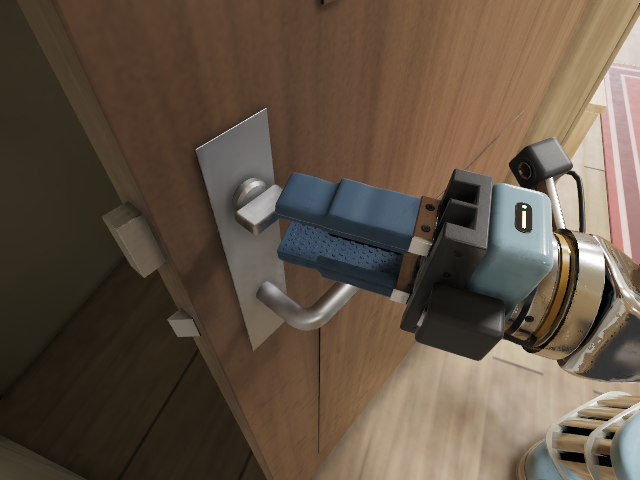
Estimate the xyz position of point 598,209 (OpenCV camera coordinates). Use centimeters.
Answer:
(126.8, -13.9, 185.8)

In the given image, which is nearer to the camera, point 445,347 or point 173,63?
point 173,63

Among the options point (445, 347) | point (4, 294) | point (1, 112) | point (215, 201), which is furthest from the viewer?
point (4, 294)

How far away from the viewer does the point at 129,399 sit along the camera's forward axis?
131.0cm

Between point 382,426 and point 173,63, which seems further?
point 382,426

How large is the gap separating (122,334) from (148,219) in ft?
4.67

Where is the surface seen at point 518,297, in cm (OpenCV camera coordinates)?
(9.5, 2.7, 19.5)

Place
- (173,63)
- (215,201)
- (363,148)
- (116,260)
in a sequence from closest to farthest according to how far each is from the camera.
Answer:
(173,63)
(215,201)
(363,148)
(116,260)

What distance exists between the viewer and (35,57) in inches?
43.49

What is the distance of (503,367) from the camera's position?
1.38 m

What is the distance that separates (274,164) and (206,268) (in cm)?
8.1

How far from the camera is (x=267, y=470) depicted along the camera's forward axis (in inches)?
29.02

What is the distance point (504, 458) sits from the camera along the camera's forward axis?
1.21 m

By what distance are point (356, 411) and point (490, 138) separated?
847 millimetres

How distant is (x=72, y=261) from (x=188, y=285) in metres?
1.40

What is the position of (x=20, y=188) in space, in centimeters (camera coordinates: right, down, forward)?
(-85.9, -14.8, 117.0)

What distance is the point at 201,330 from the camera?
31.6 centimetres

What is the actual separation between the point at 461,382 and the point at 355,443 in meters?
0.41

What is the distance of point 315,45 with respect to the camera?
9.31 inches

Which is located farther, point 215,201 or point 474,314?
point 215,201

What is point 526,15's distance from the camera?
50.0cm

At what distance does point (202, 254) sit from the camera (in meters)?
0.26

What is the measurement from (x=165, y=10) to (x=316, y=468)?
4.075 ft
